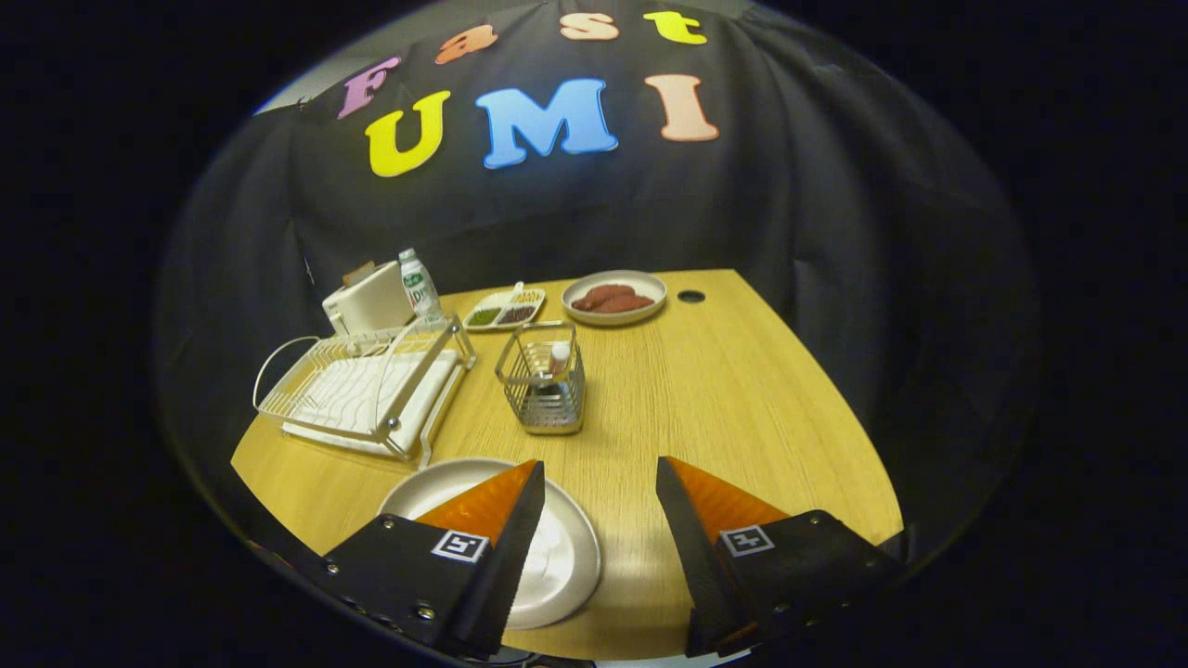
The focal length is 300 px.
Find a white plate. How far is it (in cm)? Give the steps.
Position in the image: (645, 284)
Edges: (561, 297), (665, 297)
Apparent size = 665 - 561 = 104 px
True size ≈ 20.1 cm
Distance = focal length * true size / apparent size = 300 * 20.1 / 104 = 58.0 cm
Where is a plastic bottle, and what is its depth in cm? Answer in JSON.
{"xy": [414, 275], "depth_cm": 50.0}
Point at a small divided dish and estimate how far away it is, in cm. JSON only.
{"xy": [505, 309], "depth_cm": 58.6}
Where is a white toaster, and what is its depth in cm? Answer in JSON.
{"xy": [368, 307], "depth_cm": 47.3}
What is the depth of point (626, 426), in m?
0.317
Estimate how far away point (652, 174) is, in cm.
64.9
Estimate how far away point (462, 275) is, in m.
0.801
